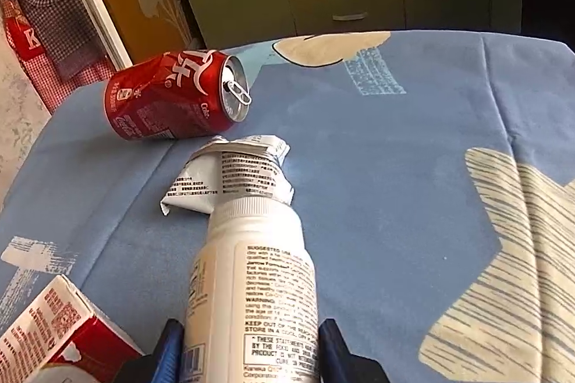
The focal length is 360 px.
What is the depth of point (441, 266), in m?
0.158
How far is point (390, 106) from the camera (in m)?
0.247
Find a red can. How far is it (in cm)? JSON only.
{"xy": [177, 94], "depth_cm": 24.1}
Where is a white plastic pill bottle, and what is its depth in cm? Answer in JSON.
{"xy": [248, 373], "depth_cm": 9.3}
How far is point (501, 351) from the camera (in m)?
0.122
